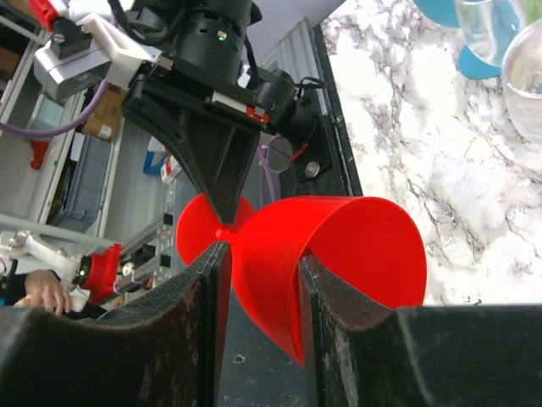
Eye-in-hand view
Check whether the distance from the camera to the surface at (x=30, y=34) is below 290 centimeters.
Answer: yes
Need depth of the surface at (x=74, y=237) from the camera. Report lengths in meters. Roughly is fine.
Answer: 1.86 meters
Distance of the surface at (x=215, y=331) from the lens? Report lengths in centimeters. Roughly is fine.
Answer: 12 centimeters
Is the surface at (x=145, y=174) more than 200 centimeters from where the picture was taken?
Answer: yes
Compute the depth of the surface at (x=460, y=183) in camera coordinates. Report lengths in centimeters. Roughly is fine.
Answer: 38 centimeters
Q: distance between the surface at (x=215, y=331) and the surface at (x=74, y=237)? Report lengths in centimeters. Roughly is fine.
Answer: 207 centimeters
